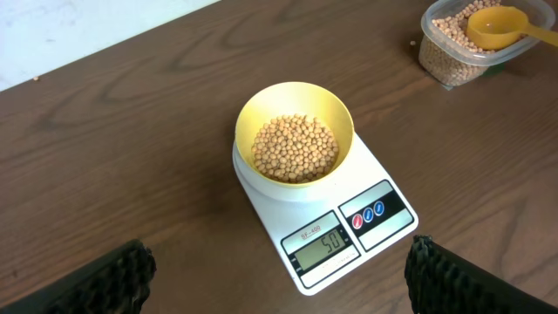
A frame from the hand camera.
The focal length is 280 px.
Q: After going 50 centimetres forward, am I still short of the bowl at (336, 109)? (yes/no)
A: No.
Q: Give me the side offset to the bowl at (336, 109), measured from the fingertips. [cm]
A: Right 6.0 centimetres.
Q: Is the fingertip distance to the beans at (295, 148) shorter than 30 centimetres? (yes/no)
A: Yes.
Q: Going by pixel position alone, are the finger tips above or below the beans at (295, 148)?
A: Below.
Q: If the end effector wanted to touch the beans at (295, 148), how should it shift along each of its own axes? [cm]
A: Right 1.6 centimetres, down 5.6 centimetres, forward 21.3 centimetres.
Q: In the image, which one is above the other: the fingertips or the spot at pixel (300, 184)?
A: The spot at pixel (300, 184).
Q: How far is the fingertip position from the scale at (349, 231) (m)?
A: 0.227 metres.
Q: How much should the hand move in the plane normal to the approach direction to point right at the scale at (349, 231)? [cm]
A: Right 7.4 centimetres, down 13.4 centimetres.
